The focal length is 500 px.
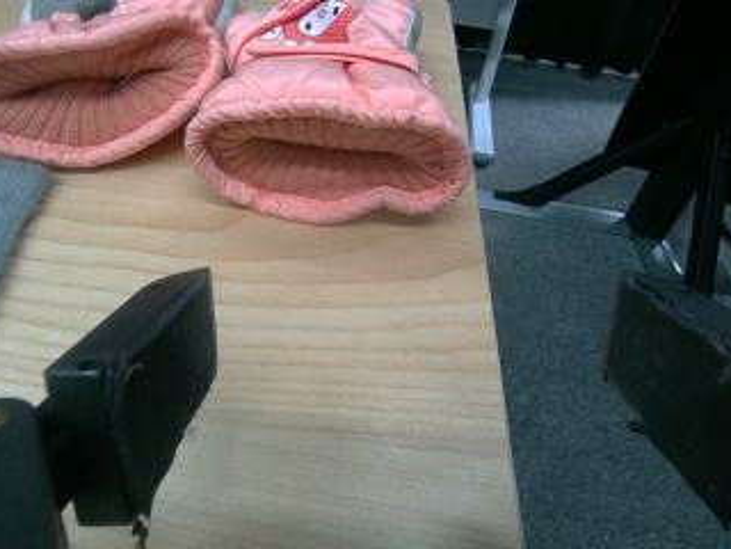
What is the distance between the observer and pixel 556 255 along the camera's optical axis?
113.9 centimetres

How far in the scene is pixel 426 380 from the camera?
14.7cm

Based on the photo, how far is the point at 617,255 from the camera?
1.169m

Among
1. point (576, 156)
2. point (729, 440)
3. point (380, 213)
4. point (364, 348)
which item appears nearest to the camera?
point (729, 440)

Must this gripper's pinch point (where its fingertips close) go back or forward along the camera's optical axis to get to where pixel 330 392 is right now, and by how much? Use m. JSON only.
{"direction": "forward", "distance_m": 0.027}

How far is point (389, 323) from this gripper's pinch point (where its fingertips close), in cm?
4.9

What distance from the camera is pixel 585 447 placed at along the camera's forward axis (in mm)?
795

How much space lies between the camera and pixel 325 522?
0.378 feet

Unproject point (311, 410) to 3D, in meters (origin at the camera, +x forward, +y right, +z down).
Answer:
(0.135, -0.015, 0.037)

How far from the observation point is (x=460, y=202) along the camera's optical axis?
21.3 cm

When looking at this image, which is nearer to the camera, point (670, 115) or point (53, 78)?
point (53, 78)

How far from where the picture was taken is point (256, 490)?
118 millimetres

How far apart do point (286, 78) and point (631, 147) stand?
45.61 inches

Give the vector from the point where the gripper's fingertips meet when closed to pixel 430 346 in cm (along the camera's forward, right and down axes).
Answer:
(4.4, 1.3, 1.6)

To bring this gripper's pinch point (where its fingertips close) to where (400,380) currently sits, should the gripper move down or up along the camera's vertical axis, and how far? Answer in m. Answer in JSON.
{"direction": "down", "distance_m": 0.025}

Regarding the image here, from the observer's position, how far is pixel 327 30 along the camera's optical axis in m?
0.225

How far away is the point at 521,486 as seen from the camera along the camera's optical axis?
0.735 m

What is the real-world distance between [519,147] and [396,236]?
1.396 metres

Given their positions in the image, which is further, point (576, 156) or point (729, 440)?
point (576, 156)

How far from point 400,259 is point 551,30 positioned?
2039 millimetres

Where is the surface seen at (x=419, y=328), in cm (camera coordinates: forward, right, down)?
(16.1, 1.7, 1.7)

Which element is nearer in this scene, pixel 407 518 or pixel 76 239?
pixel 407 518

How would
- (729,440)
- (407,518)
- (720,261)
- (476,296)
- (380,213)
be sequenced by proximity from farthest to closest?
(720,261) > (380,213) > (476,296) > (407,518) > (729,440)

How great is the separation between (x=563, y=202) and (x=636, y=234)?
190 millimetres

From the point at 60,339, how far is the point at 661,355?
0.488 feet

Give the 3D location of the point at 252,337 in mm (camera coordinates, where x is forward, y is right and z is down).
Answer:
(150, -34, 19)

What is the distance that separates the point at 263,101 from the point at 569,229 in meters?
1.185
